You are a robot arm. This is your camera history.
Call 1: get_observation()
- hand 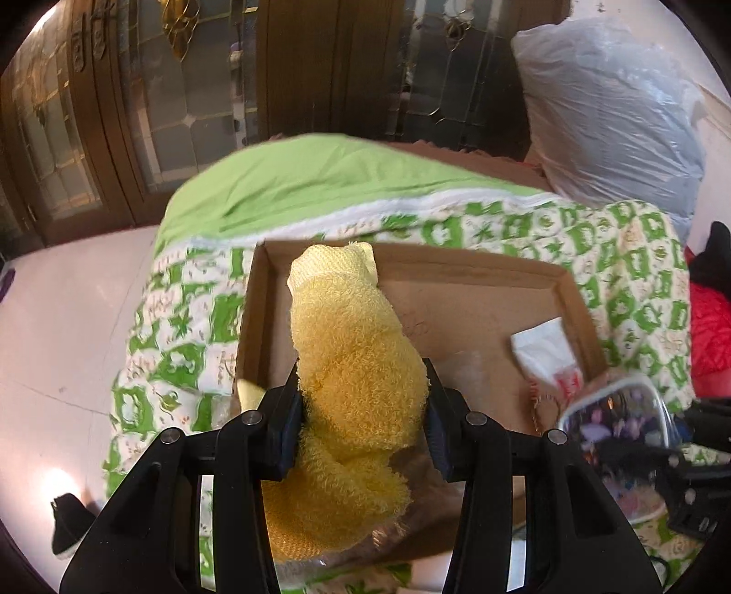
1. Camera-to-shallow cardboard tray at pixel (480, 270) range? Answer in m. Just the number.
0.232
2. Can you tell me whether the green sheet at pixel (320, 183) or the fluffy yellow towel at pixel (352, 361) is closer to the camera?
fluffy yellow towel
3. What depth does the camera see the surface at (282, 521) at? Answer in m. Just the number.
0.070
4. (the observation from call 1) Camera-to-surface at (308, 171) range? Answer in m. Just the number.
0.257
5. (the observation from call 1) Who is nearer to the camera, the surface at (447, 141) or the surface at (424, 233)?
surface at (424, 233)
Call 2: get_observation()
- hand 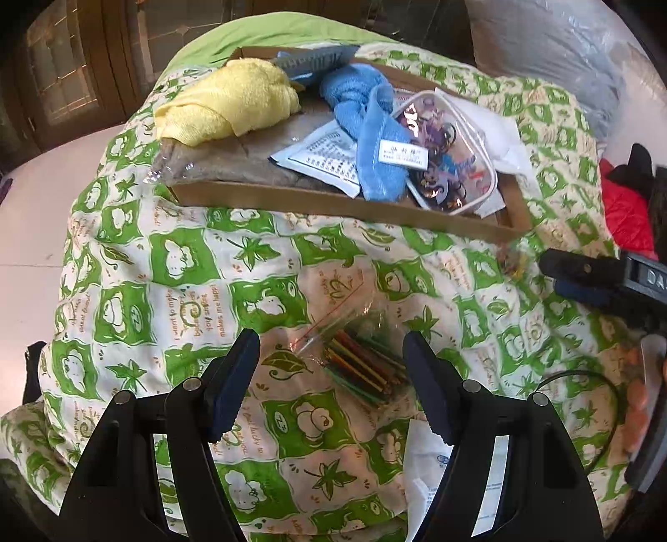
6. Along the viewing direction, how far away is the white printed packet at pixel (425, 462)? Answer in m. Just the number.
0.118
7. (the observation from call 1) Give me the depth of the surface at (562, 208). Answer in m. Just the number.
0.276
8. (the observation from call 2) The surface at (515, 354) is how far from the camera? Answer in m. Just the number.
0.165
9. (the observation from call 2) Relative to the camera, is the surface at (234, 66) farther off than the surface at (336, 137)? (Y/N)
N.
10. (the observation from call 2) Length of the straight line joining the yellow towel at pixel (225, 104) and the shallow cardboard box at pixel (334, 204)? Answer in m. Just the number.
0.091
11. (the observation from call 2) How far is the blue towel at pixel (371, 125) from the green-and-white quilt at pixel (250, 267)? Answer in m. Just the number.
0.119
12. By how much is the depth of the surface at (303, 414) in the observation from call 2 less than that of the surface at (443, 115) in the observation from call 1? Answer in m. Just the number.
0.650
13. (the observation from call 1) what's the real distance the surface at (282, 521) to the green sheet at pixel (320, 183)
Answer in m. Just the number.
0.268
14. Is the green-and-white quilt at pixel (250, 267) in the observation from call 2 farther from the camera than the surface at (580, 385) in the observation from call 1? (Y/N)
N.
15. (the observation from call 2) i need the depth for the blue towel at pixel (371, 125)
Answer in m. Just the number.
0.148
